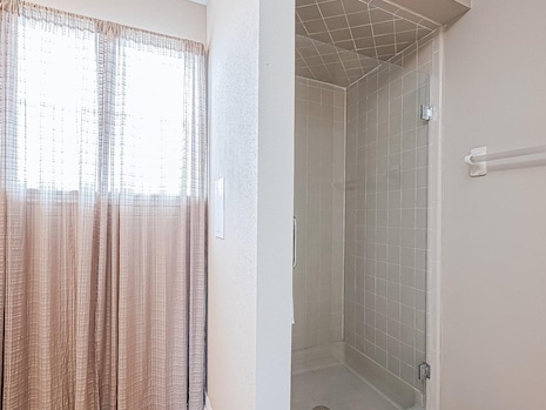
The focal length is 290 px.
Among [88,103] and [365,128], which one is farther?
[365,128]

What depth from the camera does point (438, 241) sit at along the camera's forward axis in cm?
151

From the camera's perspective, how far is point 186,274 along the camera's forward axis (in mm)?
1793

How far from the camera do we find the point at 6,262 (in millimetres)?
1497

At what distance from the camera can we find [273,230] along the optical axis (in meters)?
0.92

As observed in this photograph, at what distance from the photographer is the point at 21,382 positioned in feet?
4.99

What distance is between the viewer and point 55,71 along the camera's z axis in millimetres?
1609

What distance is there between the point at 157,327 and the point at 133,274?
0.34m

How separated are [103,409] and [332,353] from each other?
54.5 inches

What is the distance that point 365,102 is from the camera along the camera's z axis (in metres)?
2.00

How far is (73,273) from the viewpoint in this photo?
1.62 meters

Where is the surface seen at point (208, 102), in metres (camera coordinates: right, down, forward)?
(-0.38, -0.63, 1.85)

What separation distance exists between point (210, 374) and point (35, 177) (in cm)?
138

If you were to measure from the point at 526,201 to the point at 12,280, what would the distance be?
7.72ft

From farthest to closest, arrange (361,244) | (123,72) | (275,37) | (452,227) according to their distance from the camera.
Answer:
(361,244)
(123,72)
(452,227)
(275,37)

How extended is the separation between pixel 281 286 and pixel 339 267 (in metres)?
1.27

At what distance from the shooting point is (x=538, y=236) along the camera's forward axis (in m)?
1.05

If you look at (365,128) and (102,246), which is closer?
(102,246)

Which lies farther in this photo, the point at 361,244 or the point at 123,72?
the point at 361,244

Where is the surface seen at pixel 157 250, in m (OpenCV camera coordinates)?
(-0.65, 0.27, 1.75)

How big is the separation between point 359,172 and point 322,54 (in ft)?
2.62

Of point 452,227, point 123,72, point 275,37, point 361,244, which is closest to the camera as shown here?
point 275,37

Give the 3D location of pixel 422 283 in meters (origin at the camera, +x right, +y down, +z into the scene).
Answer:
(0.88, 0.46, 1.59)
